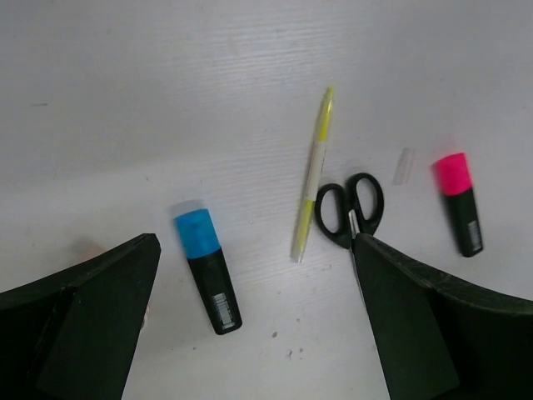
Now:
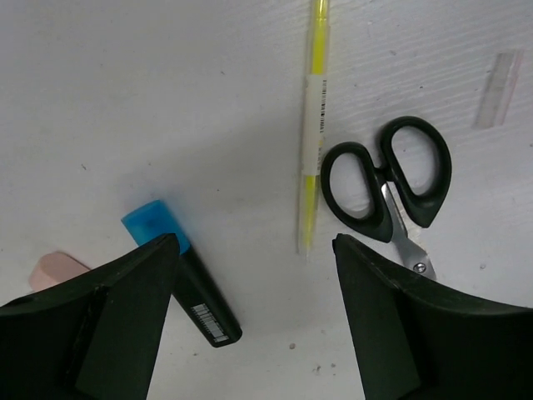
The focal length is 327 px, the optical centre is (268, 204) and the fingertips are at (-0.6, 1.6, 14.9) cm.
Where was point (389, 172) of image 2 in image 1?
[354, 203]
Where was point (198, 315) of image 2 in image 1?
[216, 303]
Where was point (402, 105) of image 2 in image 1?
[360, 166]
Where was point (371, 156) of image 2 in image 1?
[343, 193]
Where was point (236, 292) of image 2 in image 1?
[242, 288]
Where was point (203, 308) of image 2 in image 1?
[222, 297]
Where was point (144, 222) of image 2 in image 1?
[189, 224]
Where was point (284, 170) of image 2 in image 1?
[293, 196]
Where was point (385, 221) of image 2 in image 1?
[348, 234]
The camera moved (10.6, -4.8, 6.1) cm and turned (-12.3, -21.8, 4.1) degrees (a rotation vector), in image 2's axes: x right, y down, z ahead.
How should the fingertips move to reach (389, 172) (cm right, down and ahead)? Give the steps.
Match in image 1: (354, 203)
Lens distortion: small
Without the rotation = (354, 203) rotated by (12.3, 21.8, -4.1) degrees = (513, 110)
Parallax in x = 513 - 389 = 124 px
Pixels from centre = 513 - 268 = 245 px
Depth = (focal length × move right - pixels from centre × move ahead) / parallax = (327 × 10.6 - 245 × 6.1) / 124 = (3466.2 - 1494.5) / 124 = 1971.7 / 124 = 15.9 cm
Right of the camera = (x - centre x) × depth / focal length = (389 - 268) × 15.9 / 327 = 5.9 cm
Down from the camera = (y - centre y) × depth / focal length = (172 - 204) × 15.9 / 327 = -1.6 cm
From the fingertips = (right, down, depth) - fingertips = (5.9, -1.6, 15.9) - (-0.6, 1.6, 14.9) = (6.5, -3.2, 1.0) cm
Between the fingers? no
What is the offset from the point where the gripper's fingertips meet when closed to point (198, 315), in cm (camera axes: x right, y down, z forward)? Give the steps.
Match in image 1: (216, 303)
Lens distortion: small
Without the rotation = (216, 303) rotated by (12.3, 21.8, -4.1) degrees = (347, 229)
Parallax in x = 347 - 198 = 149 px
Pixels from centre = 347 - 268 = 79 px
Depth = (focal length × move right - pixels from centre × move ahead) / parallax = (327 × 10.6 - 79 × 6.1) / 149 = (3466.2 - 481.9) / 149 = 2984.3 / 149 = 20.0 cm
Right of the camera = (x - centre x) × depth / focal length = (198 - 268) × 20.0 / 327 = -4.3 cm
Down from the camera = (y - centre y) × depth / focal length = (315 - 204) × 20.0 / 327 = 6.8 cm
From the fingertips = (right, down, depth) - fingertips = (-4.3, 6.8, 20.0) - (-0.6, 1.6, 14.9) = (-3.7, 5.2, 5.1) cm
Between the fingers? no
